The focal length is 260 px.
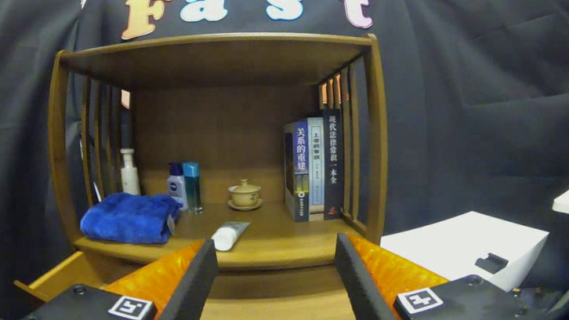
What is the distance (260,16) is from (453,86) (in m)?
1.004

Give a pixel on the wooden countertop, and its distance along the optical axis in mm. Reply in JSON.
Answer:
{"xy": [291, 242], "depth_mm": 444}

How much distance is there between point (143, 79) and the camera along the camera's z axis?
49.8cm

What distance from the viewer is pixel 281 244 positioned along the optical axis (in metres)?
0.438

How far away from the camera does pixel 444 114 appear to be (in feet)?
3.515

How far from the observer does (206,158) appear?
0.654 m

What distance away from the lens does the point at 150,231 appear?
393 mm

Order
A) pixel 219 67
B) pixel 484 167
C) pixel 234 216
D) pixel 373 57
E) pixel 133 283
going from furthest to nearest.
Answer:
pixel 484 167 → pixel 234 216 → pixel 219 67 → pixel 373 57 → pixel 133 283

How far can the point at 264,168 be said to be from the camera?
0.684 metres

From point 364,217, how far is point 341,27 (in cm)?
98.2

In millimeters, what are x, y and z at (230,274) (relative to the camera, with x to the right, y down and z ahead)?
(-111, 284, 495)

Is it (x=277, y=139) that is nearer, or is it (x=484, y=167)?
(x=277, y=139)

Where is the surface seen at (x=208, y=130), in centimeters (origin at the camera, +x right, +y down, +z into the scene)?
(-19.7, -8.6, 64.5)

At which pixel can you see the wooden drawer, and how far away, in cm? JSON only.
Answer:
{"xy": [276, 317], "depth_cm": 38.3}

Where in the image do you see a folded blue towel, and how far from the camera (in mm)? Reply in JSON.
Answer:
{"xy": [131, 217], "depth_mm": 400}

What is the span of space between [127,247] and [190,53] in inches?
16.20

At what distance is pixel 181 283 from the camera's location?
3.76 inches

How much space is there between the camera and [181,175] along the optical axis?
597 millimetres

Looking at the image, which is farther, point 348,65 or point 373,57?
point 348,65

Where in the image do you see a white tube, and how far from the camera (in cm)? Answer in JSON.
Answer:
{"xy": [229, 235], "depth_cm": 41.8}

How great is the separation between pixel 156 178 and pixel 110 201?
7.90 inches
